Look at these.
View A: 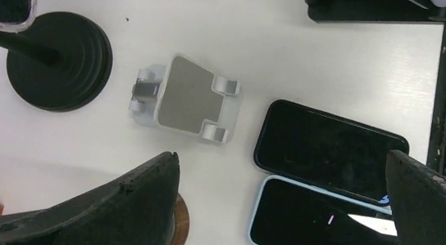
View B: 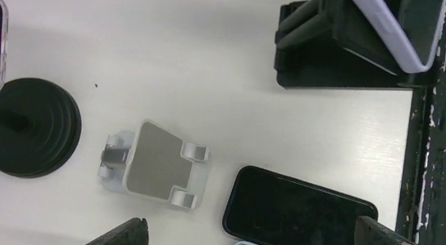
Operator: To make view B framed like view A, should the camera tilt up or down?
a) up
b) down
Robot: b
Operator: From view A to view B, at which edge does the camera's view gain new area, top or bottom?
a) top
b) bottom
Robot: a
